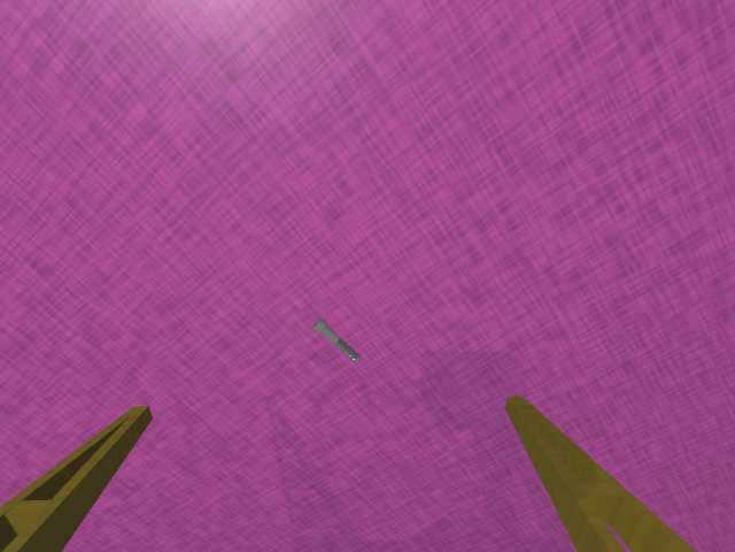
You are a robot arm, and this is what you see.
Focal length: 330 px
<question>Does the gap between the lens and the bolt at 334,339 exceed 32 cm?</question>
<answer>No</answer>
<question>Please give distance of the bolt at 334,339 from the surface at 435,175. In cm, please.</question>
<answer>Approximately 8.1 cm.</answer>
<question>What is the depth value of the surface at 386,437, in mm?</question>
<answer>I'd estimate 170 mm.</answer>
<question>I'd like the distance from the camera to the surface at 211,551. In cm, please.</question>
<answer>Looks like 20.5 cm.</answer>
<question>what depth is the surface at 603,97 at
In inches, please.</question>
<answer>Its depth is about 4.5 in.</answer>
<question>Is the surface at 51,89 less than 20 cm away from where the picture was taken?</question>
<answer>Yes</answer>
